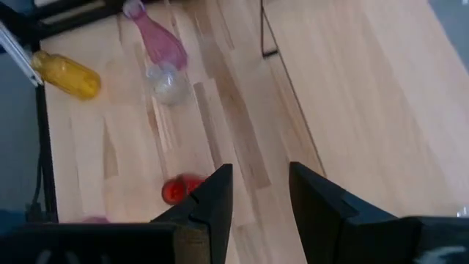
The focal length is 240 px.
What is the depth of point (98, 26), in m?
0.529
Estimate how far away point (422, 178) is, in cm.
25.8
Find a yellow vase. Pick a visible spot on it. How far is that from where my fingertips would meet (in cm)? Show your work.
Where the fingertips would meet: pixel (262, 173), depth: about 10.9 cm
Yellow vase: pixel (75, 79), depth: about 44.6 cm
Ahead = object depth - fingertip depth = 44.6 - 10.9 = 33.7 cm
Right of the fingertips: about -32.1 cm
Down from the fingertips: about -11.9 cm
Total distance = sqrt(ahead^2 + right^2 + down^2) = sqrt(33.7^2 + (-32.1)^2 + (-11.9)^2) = 48.0 cm
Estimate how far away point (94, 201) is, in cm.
44.6
